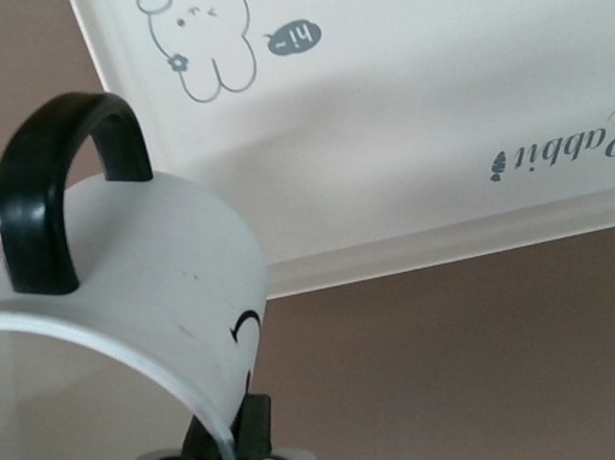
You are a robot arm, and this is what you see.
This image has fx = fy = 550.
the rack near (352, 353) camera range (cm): no rack in this image
